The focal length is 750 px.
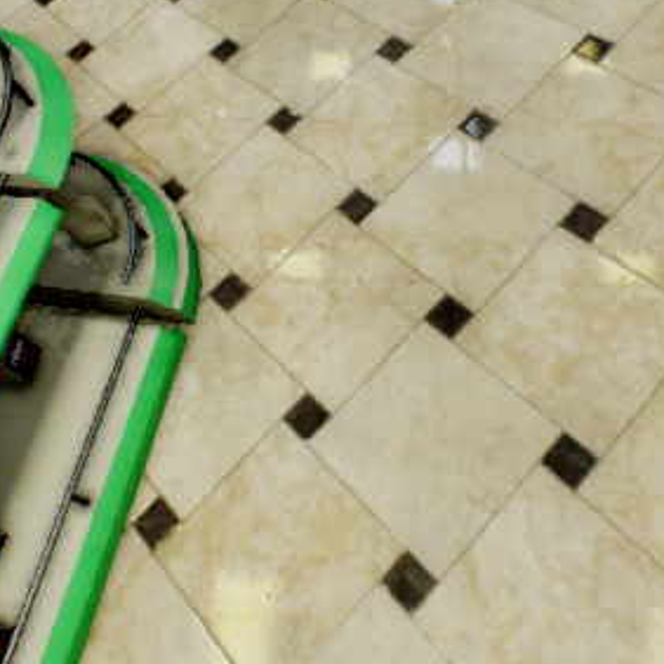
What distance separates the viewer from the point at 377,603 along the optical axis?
1.77m

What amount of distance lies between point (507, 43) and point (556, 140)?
42 cm

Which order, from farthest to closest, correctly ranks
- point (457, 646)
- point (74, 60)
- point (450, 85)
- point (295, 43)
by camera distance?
1. point (74, 60)
2. point (295, 43)
3. point (450, 85)
4. point (457, 646)

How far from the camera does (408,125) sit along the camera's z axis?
2.25 metres

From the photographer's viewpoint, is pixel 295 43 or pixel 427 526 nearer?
pixel 427 526

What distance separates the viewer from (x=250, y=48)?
2549 mm

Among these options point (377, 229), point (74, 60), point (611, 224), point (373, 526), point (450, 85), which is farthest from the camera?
point (74, 60)

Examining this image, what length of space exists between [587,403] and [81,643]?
4.20 ft

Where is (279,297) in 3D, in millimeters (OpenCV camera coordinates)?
(-150, -109, 2120)

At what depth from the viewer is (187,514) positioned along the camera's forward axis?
1.94 metres

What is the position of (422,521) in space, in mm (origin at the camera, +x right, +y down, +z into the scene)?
(201, 406, 1808)

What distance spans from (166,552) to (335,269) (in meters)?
0.82

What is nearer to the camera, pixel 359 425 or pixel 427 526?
pixel 427 526

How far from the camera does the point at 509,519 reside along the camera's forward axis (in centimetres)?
177

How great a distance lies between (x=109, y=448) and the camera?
1.89 metres

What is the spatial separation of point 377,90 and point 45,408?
1.35 meters

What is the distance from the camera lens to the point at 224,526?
1.91 m

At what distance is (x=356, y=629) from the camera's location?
1758mm

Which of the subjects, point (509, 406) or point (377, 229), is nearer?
point (509, 406)

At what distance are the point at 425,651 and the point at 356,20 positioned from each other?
1.90 meters

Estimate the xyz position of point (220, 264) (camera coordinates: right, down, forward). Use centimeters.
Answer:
(-33, -21, 221)

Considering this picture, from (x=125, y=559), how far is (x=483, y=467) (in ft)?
2.90

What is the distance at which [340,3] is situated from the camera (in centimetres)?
254
